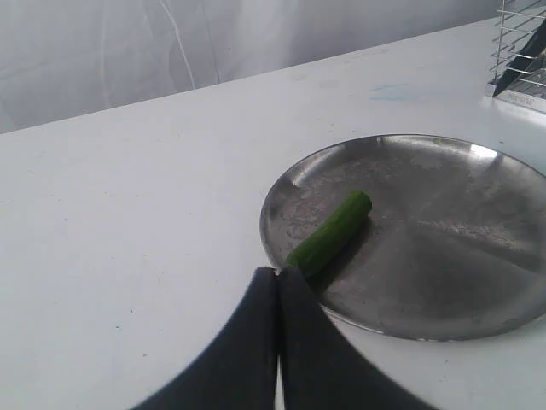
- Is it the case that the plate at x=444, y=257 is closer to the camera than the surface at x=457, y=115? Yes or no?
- yes
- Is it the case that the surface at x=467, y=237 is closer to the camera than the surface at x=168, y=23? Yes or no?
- yes
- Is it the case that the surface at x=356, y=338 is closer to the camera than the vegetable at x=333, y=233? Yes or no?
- yes
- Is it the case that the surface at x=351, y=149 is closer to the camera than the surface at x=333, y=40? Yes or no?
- yes
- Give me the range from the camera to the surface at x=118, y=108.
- approx. 697 millimetres
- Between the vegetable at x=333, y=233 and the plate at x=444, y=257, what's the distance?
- approx. 88 millimetres
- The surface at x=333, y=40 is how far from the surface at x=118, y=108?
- approx. 415 millimetres
